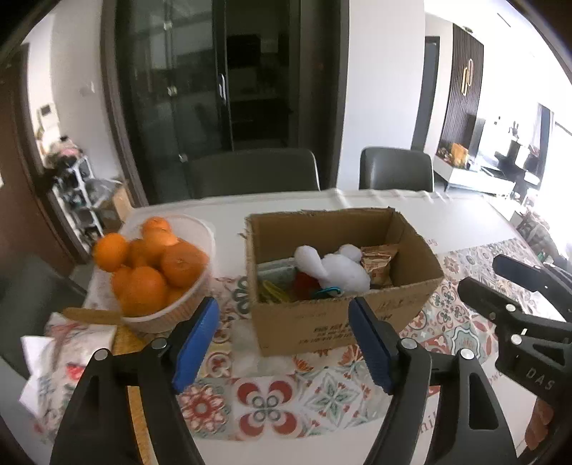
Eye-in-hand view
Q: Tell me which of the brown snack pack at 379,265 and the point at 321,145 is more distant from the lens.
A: The point at 321,145 lies farther out.
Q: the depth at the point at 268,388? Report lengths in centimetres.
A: The point at 268,388 sits about 26.1 cm away.
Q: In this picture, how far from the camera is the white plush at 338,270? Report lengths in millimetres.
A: Looks like 284 mm.
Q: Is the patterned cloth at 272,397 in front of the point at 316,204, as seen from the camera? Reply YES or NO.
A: YES.
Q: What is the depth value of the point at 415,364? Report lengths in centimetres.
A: 6.0 cm, roughly.
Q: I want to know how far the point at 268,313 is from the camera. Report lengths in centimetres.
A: It's 20.2 cm away.
